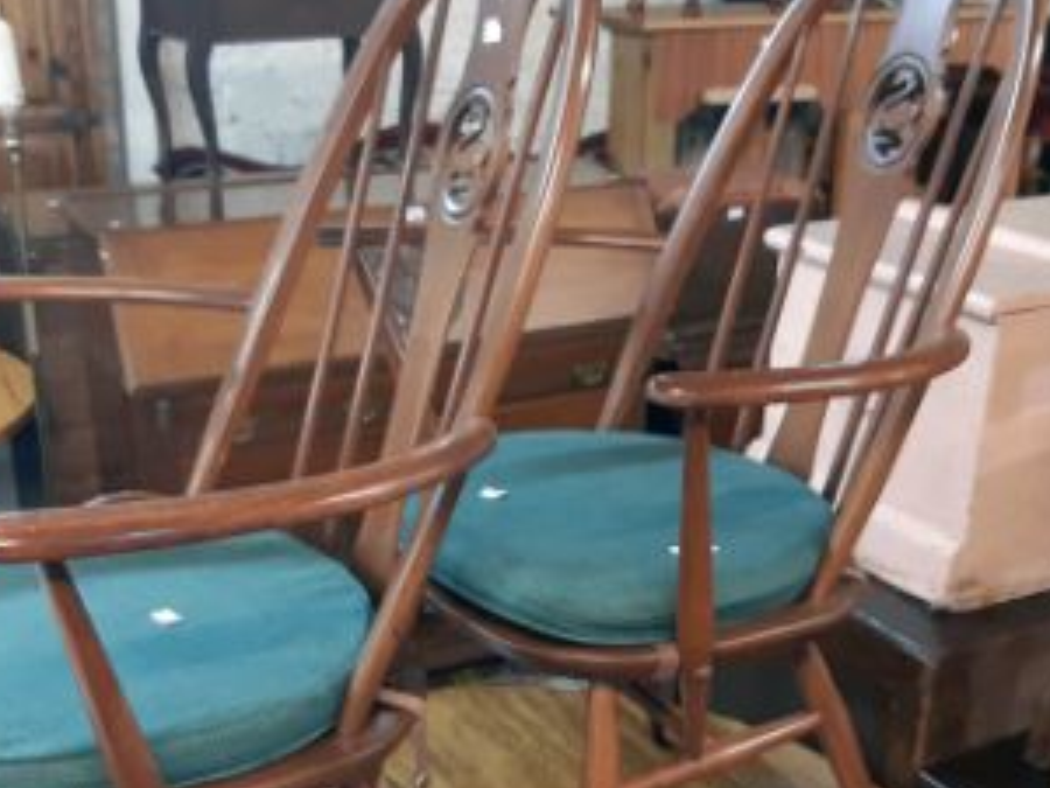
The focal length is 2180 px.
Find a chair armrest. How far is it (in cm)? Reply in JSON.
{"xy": [218, 509], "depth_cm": 142.1}
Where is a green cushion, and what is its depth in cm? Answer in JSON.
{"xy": [166, 667], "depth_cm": 161.1}
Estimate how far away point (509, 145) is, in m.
1.785
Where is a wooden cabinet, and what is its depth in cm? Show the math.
Position in the image: (183, 355)
Edges: (43, 341), (631, 306)
Size in the image = √((631 − 43)² + (341 − 306)²) = 589 px
Physical size ≈ 78.2 cm
Depth = focal length × physical size ÷ size in the image = 2180 × 78.2 ÷ 589 = 289.4 cm
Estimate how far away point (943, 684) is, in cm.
232.3
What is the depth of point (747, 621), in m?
1.769
